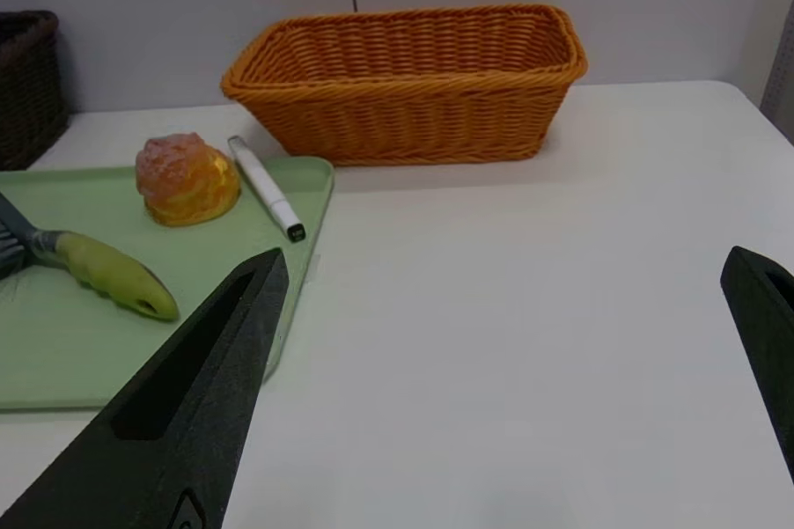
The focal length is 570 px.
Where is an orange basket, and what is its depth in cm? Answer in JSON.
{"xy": [414, 80], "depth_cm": 42.7}
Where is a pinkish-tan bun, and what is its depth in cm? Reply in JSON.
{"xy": [187, 179], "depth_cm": 42.8}
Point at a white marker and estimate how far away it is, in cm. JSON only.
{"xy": [266, 187], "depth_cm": 44.7}
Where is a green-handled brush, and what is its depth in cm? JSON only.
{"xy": [97, 269], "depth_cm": 37.1}
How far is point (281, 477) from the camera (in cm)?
28.1
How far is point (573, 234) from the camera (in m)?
0.417
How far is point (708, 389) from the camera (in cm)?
30.6
